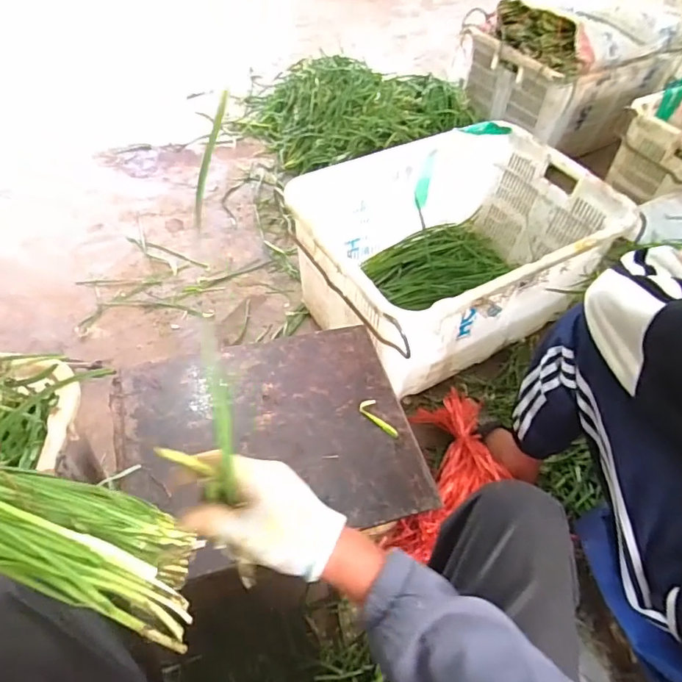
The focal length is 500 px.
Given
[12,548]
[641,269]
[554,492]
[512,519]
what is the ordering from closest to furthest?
1. [12,548]
2. [512,519]
3. [641,269]
4. [554,492]

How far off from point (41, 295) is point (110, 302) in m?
0.184

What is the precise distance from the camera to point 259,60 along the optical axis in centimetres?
231.9

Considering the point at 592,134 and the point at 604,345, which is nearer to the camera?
the point at 604,345

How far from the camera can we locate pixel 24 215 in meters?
1.634

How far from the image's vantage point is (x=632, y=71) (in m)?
1.505

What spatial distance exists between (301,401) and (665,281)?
552 mm

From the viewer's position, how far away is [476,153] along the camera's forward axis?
1.274 meters

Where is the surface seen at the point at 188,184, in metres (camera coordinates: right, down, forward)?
(-0.509, -0.523, 1.672)

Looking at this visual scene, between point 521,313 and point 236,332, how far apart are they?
692mm

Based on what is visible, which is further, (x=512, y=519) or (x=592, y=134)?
(x=592, y=134)

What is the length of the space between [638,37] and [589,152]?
338 mm

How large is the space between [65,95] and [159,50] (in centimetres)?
57.4

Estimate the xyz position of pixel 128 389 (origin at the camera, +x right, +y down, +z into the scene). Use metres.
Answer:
(-0.354, 0.080, 0.836)

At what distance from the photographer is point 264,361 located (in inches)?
35.57

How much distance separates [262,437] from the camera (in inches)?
31.67

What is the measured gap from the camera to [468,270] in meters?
1.332

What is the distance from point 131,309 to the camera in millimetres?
1322

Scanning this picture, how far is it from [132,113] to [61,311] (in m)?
1.186

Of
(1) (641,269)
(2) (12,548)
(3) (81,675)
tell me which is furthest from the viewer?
(1) (641,269)

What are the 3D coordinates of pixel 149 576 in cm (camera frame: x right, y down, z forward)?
(-15.6, 19.2, 40.8)

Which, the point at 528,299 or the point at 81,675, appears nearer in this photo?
the point at 81,675

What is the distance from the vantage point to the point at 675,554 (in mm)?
638
